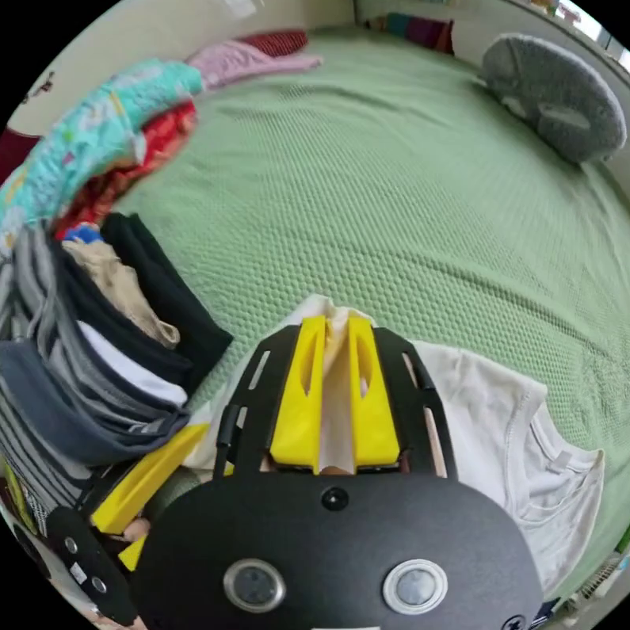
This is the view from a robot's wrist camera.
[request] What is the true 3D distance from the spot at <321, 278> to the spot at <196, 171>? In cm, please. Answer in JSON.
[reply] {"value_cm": 25.9}
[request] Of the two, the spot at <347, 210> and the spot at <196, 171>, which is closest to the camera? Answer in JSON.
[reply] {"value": "spot at <347, 210>"}
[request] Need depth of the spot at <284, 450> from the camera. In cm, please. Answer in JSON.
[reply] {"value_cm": 5.9}
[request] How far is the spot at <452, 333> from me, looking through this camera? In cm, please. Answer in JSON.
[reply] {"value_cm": 14.5}
